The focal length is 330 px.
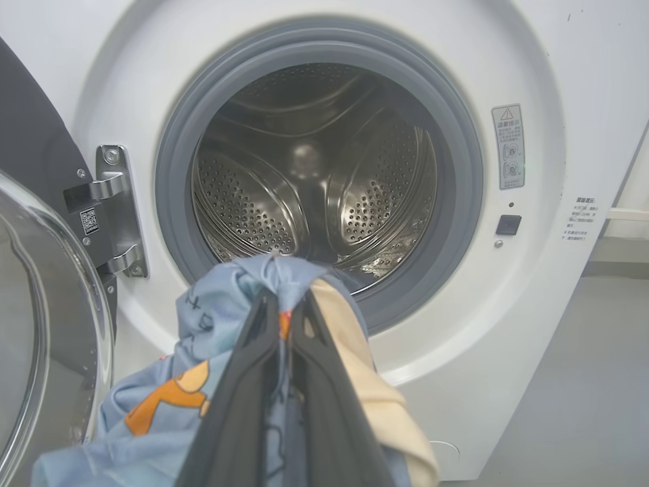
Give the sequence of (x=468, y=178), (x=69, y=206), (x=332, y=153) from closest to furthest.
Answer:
(x=69, y=206) → (x=468, y=178) → (x=332, y=153)

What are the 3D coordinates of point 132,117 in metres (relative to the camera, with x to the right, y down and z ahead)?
(-0.163, -0.108, 0.264)

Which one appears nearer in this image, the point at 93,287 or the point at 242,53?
the point at 93,287

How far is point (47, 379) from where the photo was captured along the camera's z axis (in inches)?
8.04

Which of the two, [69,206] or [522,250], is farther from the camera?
[522,250]

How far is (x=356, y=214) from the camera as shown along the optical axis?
619mm

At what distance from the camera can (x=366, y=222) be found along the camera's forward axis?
62.9 cm

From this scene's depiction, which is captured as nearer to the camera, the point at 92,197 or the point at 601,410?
the point at 92,197

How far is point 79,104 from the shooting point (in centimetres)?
24.5

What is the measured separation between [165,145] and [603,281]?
1.466 m

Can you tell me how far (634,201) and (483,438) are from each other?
1276mm

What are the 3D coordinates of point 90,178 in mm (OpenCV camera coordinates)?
(-184, -51, 241)

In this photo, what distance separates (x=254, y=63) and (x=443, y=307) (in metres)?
0.322

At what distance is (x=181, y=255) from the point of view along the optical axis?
0.328m

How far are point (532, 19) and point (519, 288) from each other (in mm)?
256

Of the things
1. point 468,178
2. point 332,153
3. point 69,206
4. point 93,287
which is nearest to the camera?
point 93,287

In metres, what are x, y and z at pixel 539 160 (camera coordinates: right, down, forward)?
(0.204, -0.079, 0.326)

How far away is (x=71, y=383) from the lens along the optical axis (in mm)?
195

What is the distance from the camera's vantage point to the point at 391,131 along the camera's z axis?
0.545 meters

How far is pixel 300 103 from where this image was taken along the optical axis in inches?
20.00

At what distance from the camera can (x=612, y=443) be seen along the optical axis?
645 mm

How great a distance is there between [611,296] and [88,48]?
1462 millimetres

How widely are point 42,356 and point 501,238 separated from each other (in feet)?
1.363
